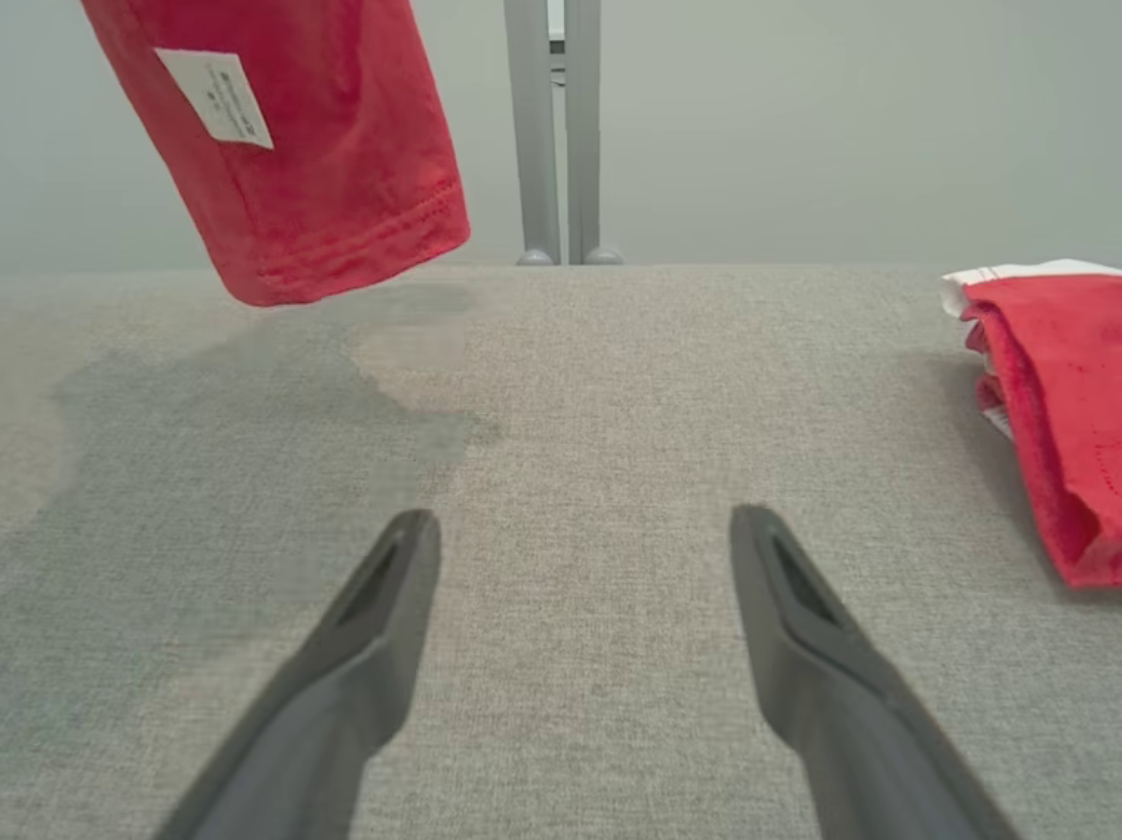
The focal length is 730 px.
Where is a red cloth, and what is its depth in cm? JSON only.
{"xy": [330, 209], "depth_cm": 23.3}
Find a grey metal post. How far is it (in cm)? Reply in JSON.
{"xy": [529, 46], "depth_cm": 63.0}
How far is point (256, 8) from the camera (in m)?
0.19
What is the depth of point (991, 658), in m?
0.21
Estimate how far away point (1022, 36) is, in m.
0.60
